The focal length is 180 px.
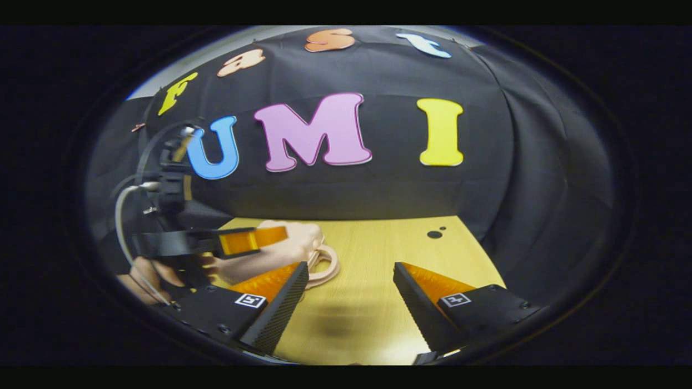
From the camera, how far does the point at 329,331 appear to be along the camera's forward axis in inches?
10.26

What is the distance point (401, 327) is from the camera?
250mm

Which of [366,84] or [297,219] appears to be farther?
[297,219]

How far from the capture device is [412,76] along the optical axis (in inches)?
16.59

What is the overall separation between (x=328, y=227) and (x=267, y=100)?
59.6 cm

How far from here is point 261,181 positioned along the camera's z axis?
2.041 ft

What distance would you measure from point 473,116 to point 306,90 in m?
0.590

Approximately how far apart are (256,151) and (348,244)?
496 mm

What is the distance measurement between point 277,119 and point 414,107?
448mm

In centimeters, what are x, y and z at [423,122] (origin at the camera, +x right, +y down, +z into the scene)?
(25.2, -26.7, 48.8)

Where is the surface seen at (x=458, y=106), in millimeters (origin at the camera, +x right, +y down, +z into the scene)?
(386, -351, 443)

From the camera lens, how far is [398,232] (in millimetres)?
608

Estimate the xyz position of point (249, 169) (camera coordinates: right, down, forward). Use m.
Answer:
(-0.370, -0.113, 0.596)

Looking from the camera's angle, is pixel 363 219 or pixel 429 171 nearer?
pixel 429 171

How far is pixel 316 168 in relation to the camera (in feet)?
1.919

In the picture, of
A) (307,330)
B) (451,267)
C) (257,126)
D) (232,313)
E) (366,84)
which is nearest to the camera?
(232,313)

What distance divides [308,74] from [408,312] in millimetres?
804

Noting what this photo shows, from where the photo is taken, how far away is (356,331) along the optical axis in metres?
0.257

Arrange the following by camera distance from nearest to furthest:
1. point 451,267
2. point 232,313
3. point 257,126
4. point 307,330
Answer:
point 232,313, point 307,330, point 451,267, point 257,126

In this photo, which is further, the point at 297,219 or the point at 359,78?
the point at 297,219

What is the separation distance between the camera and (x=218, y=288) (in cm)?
7.0

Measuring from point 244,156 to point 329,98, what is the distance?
38.8 centimetres

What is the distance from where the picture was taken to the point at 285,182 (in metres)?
0.618
